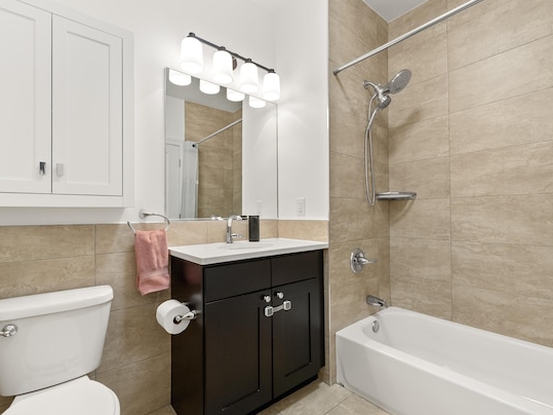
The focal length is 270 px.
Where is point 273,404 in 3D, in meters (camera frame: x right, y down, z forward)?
(-0.02, 1.14, 1.55)

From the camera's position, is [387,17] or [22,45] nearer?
[22,45]

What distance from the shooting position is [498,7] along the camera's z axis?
5.59 feet

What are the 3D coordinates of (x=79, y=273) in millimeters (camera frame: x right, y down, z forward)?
(-938, 315, 1269)

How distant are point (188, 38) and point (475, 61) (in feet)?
6.00

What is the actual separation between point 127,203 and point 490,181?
2.12 metres

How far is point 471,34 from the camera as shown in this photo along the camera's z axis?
1.81m

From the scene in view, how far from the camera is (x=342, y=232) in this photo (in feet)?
5.91

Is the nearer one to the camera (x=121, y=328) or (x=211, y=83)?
(x=121, y=328)

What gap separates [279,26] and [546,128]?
6.11 ft

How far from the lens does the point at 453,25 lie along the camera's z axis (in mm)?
1888

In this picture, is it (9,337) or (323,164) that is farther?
(323,164)

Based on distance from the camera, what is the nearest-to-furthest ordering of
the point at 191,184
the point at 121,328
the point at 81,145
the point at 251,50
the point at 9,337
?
the point at 9,337, the point at 81,145, the point at 121,328, the point at 191,184, the point at 251,50

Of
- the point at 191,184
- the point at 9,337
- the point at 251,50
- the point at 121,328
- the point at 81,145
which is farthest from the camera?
the point at 251,50

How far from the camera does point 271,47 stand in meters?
2.11

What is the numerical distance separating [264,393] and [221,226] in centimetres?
98

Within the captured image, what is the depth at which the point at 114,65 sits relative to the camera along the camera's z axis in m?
1.26

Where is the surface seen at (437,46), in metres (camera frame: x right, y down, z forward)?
(1.16, -1.16, 1.97)

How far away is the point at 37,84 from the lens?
1.07 metres

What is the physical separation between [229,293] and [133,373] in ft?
2.40

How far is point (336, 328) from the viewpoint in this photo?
5.76 feet

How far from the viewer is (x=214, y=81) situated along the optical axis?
1758 mm

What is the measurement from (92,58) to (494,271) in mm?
2493
